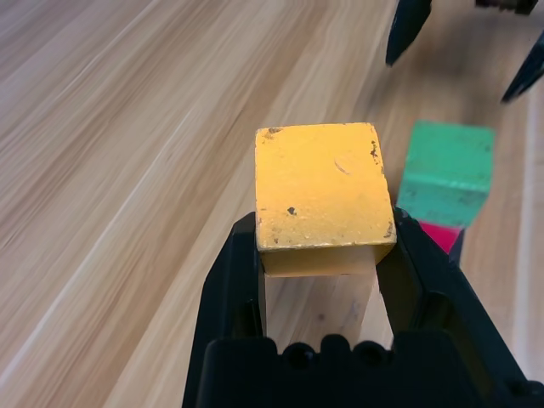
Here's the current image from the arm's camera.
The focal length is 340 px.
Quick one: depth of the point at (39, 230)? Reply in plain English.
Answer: Maybe 304mm.
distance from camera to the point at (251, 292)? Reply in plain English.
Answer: It's 84mm away.
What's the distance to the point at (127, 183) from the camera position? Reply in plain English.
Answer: Estimated at 315mm.
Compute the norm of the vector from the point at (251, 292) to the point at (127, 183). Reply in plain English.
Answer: Close to 270mm.
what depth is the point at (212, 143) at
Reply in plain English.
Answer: It's roughly 322mm from the lens.
